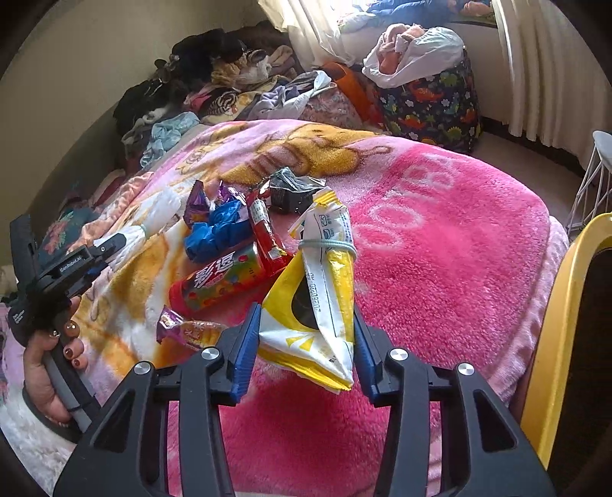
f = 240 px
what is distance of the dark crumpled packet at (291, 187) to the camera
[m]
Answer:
0.221 m
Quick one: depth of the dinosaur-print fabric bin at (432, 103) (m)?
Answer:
0.707 m
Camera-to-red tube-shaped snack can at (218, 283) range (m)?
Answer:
0.170 m
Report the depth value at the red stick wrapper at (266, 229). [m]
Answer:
0.182 m
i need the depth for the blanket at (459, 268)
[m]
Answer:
0.129 m
